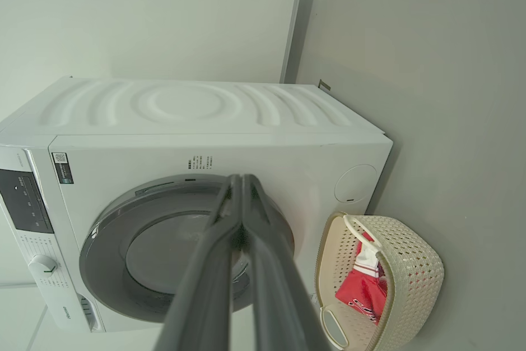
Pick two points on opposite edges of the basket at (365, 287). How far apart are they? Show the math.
Actual span ~ 24.9 cm
Endpoints: (316, 283), (437, 294)
Span in pixels = sqrt((437 - 316)**2 + (294 - 283)**2) = 121 px
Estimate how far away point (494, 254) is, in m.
0.372
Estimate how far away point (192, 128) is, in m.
0.539
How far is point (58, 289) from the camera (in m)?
0.690
